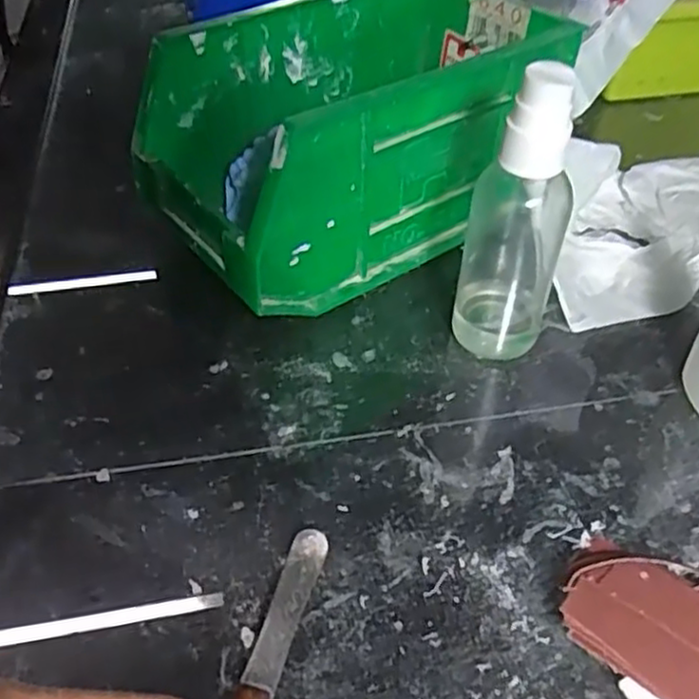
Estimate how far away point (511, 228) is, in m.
0.239
